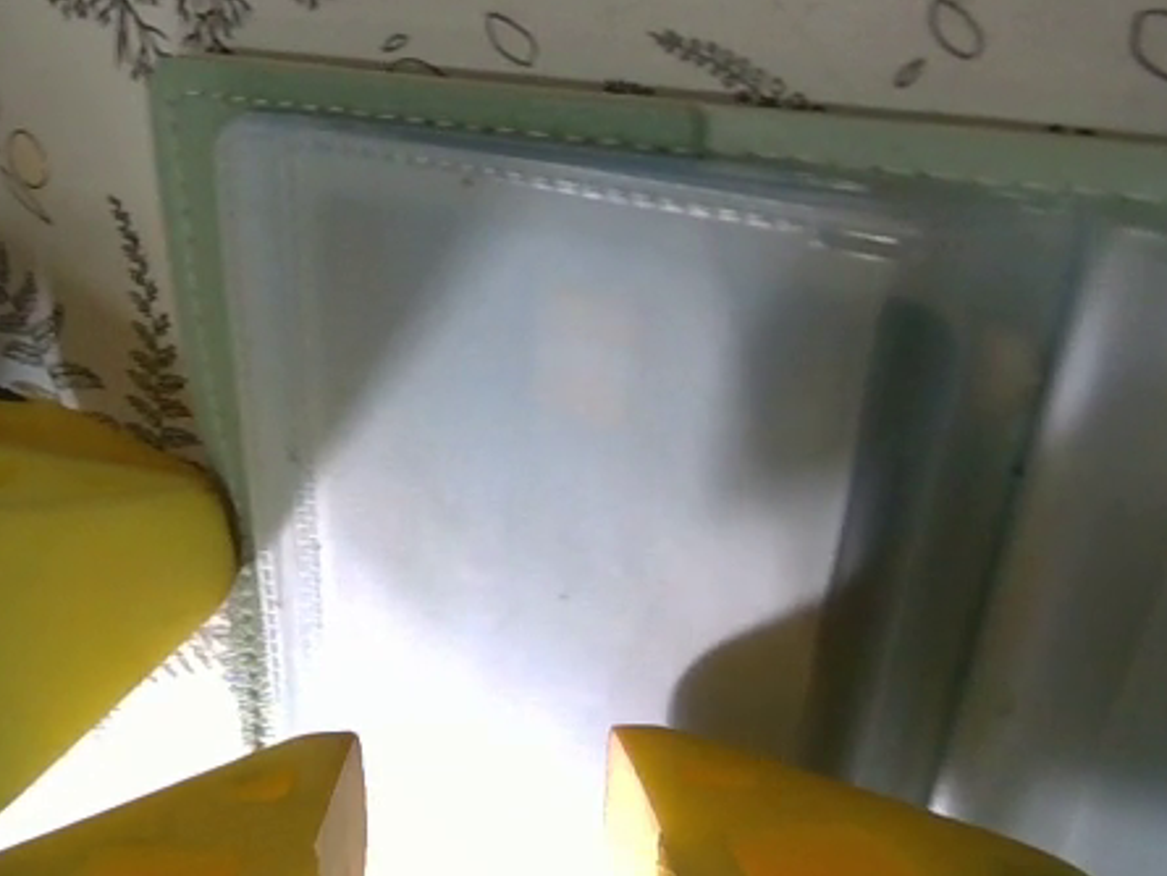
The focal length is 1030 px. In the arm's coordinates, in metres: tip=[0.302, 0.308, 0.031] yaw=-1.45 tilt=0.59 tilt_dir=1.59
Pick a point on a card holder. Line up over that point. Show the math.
Card holder: pixel (680, 415)
Where the gripper would land: (558, 697)
Offset right in the picture ≈ 0.012 m
Offset up in the picture ≈ 0.035 m
Picture right, in the arm's axes = (cos(yaw), sin(yaw)) = (cos(-1.45), sin(-1.45)) = (0.121, -0.993)
Picture up, in the arm's axes = (-sin(yaw), cos(yaw)) = (0.993, 0.121)
Move = offset right · picture right + offset up · picture up = 0.012 · (0.121, -0.993) + 0.035 · (0.993, 0.121) = (0.036, -0.008) m
Target = tip + move = (0.302, 0.308) + (0.036, -0.008) = (0.338, 0.300) m
Length of the move = √(0.036² + (-0.008)²) = 0.037 m
Lined up already (within 0.02 m)? 0.037 ≥ 0.02, so no
